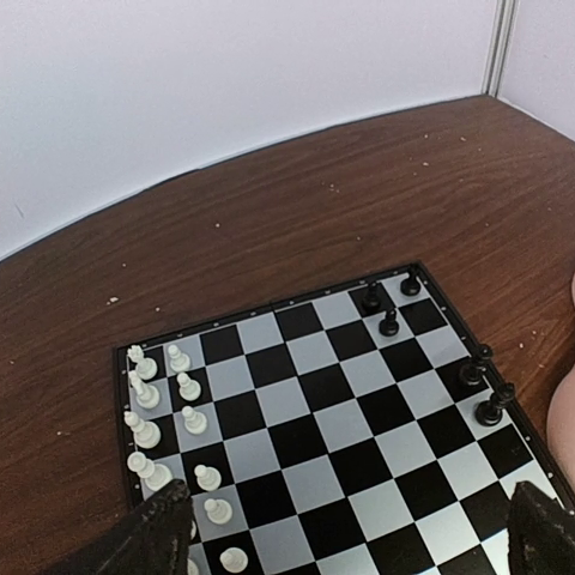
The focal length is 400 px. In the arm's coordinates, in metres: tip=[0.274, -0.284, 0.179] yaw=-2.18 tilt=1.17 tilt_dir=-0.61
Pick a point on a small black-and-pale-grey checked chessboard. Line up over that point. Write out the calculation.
Small black-and-pale-grey checked chessboard: at (353, 455)
Where the gripper would land: (346, 561)
Offset right in the picture ≈ 0.004 m
Offset up in the picture ≈ 0.070 m
Picture right, in the arm's axes = (cos(yaw), sin(yaw)) = (cos(-2.18), sin(-2.18)) = (-0.572, -0.820)
Picture up, in the arm's axes = (-sin(yaw), cos(yaw)) = (0.820, -0.572)
Move = offset right × picture right + offset up × picture up = 0.004 × (-0.572, -0.820) + 0.070 × (0.820, -0.572) = (0.055, -0.043) m
Target = tip + move = (0.274, -0.284) + (0.055, -0.043) = (0.329, -0.327) m
Length of the move = √(0.055² + (-0.043)²) = 0.070 m
Lined up to begin with (within 0.02 m)? 0.070 ≥ 0.02, so no
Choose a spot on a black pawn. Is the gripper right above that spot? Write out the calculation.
Black pawn: at (489, 410)
Where the gripper would land: (346, 561)
Offset right in the picture ≈ 0.097 m
Offset up in the picture ≈ 0.096 m
Picture right, in the arm's axes = (cos(yaw), sin(yaw)) = (cos(-2.18), sin(-2.18)) = (-0.572, -0.820)
Picture up, in the arm's axes = (-sin(yaw), cos(yaw)) = (0.820, -0.572)
Move = offset right × picture right + offset up × picture up = 0.097 × (-0.572, -0.820) + 0.096 × (0.820, -0.572) = (0.023, -0.134) m
Target = tip + move = (0.274, -0.284) + (0.023, -0.134) = (0.297, -0.418) m
Length of the move = √(0.023² + (-0.134)²) = 0.136 m
Lined up (within 0.02 m)? 0.136 ≥ 0.02, so no
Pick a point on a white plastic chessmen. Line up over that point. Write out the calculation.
White plastic chessmen: at (146, 431)
Where the gripper would land: (346, 561)
Offset right in the picture ≈ -0.137 m
Offset up in the picture ≈ 0.072 m
Picture right, in the arm's axes = (cos(yaw), sin(yaw)) = (cos(-2.18), sin(-2.18)) = (-0.572, -0.820)
Picture up, in the arm's axes = (-sin(yaw), cos(yaw)) = (0.820, -0.572)
Move = offset right × picture right + offset up × picture up = -0.137 × (-0.572, -0.820) + 0.072 × (0.820, -0.572) = (0.137, 0.071) m
Target = tip + move = (0.274, -0.284) + (0.137, 0.071) = (0.411, -0.213) m
Length of the move = √(0.137² + 0.071²) = 0.154 m
Lined up to begin with (within 0.02 m)? 0.154 ≥ 0.02, so no
